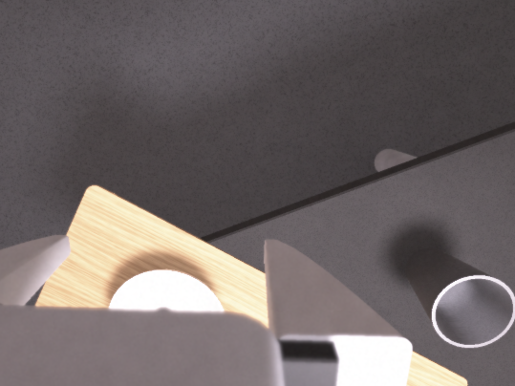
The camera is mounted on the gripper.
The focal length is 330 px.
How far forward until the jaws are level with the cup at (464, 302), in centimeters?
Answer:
Roughly 18.5 centimeters
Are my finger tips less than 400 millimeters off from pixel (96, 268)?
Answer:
Yes
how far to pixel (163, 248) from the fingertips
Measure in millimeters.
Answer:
Roughly 270 millimeters
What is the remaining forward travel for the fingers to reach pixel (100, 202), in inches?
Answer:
Roughly 9.3 inches
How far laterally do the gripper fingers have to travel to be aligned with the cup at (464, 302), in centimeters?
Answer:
26.0 centimeters to the right
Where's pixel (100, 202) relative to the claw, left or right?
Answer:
Left
